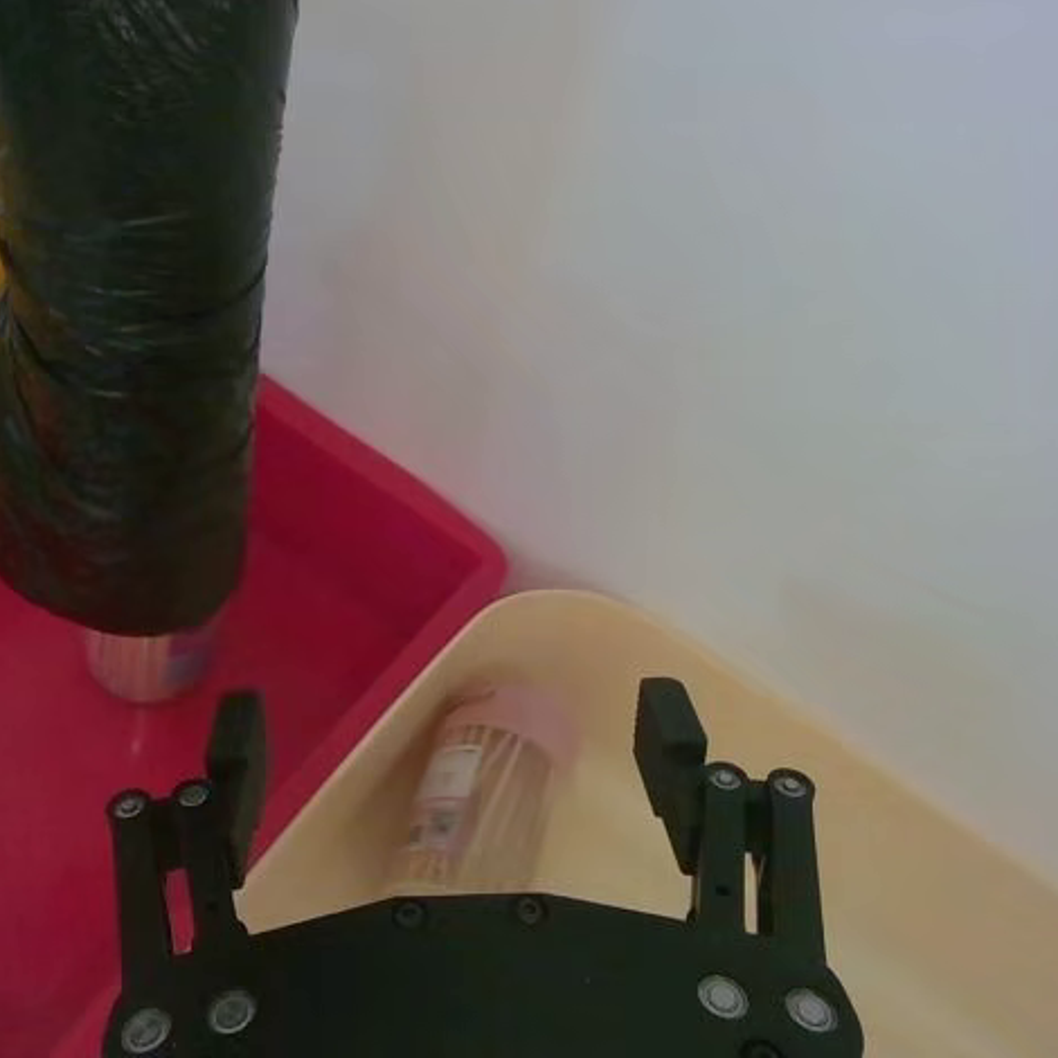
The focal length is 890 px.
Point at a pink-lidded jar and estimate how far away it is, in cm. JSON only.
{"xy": [507, 741], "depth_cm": 28.7}
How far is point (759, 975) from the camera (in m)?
0.10
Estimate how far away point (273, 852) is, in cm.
22.1
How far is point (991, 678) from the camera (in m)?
0.26
